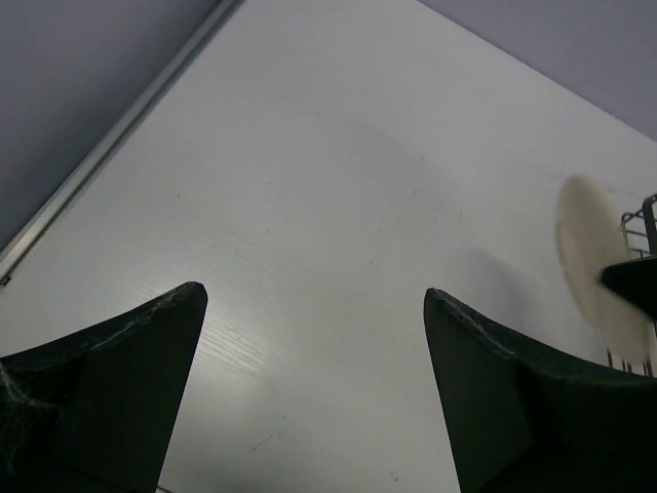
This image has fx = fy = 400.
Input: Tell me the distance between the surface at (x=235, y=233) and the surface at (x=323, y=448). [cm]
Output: Approximately 22.1 cm.
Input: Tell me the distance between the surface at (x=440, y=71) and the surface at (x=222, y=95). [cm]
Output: Approximately 30.6 cm.
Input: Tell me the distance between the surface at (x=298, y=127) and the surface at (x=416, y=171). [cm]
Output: Approximately 15.1 cm.
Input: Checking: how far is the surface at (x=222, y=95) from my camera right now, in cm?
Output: Approximately 46.1 cm.
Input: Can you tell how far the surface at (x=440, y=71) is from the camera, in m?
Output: Approximately 0.562 m.
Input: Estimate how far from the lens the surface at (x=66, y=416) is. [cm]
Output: Approximately 7.4 cm.
